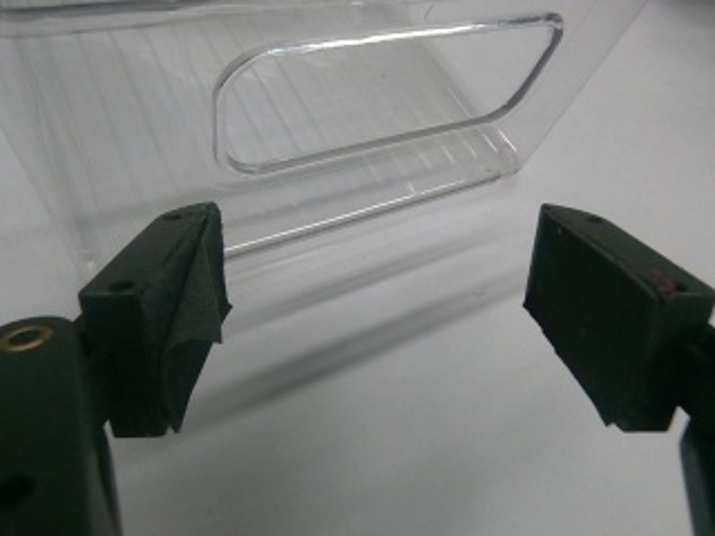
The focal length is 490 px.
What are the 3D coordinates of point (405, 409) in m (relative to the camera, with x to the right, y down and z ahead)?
(0.013, 0.038, 0.131)

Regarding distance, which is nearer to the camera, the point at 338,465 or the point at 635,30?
the point at 338,465

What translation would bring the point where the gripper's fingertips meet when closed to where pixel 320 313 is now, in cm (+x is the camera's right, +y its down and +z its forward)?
(-1.4, 1.8, 3.1)

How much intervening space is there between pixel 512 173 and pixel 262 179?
9.6 cm

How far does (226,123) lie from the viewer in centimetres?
16.5

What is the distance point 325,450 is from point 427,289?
0.191ft

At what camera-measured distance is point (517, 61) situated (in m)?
0.225

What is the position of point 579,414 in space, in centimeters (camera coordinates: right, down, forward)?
(6.6, 4.3, 14.3)

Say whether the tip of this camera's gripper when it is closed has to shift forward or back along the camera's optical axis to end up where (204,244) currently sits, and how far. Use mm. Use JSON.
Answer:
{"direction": "back", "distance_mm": 17}

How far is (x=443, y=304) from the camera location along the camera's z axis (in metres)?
0.150

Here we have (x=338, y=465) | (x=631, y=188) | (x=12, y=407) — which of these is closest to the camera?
(x=12, y=407)

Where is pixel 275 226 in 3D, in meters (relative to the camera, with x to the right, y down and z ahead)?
(-0.025, -0.013, 0.149)

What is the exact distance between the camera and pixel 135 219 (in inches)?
5.47

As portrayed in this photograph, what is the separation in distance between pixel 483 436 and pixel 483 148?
4.33 inches

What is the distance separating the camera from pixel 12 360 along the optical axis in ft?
0.209

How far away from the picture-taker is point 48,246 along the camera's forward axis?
0.129m

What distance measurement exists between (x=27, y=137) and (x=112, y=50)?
4.7 centimetres

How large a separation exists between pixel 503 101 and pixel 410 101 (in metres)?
0.045

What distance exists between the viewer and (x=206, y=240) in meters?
0.092

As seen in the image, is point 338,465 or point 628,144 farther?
point 628,144

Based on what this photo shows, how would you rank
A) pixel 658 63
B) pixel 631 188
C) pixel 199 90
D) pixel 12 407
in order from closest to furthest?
pixel 12 407 < pixel 199 90 < pixel 631 188 < pixel 658 63

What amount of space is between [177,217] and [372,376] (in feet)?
0.225

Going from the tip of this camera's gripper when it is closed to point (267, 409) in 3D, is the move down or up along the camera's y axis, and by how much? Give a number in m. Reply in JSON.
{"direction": "down", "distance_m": 0.040}

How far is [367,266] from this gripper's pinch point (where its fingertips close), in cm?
4.3

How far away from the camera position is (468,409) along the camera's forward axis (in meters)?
0.135

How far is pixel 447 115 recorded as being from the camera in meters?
0.194

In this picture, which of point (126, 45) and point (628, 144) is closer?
point (126, 45)
